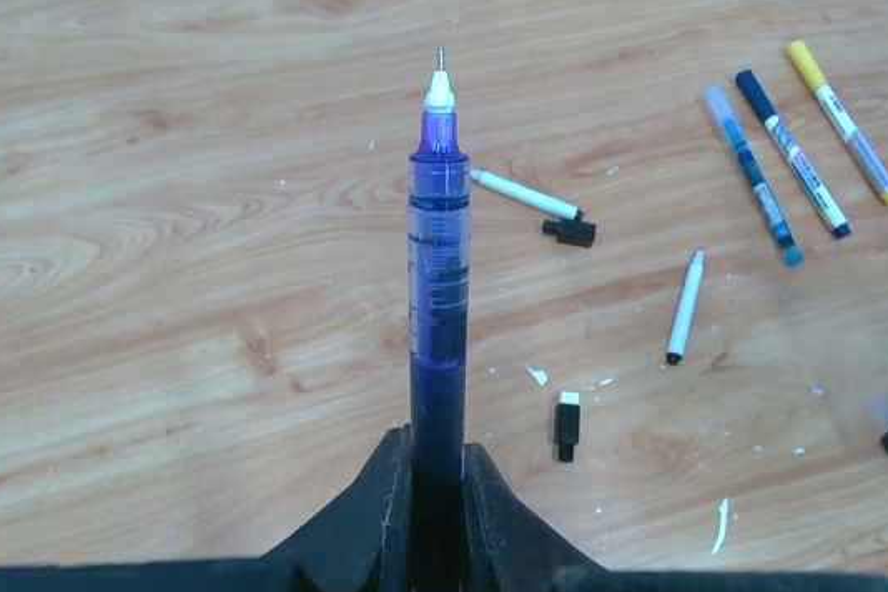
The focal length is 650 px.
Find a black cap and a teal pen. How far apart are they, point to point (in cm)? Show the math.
Black cap: pixel (571, 231), depth ≈ 41.6 cm
Teal pen: pixel (719, 103), depth ≈ 45.6 cm
Offset in the image plane ≈ 15.2 cm
Depth offset = 45.6 − 41.6 = 4.0 cm
Total distance = √(offset in the image plane² + depth offset²) = √(15.2² + 4.0²) = 15.7 cm
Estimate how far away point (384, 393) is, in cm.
38.5
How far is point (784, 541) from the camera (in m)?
0.377
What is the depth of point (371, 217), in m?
0.419
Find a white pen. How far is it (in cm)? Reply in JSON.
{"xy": [689, 298], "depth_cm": 41.3}
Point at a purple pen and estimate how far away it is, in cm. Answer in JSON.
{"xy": [438, 220], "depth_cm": 9.7}
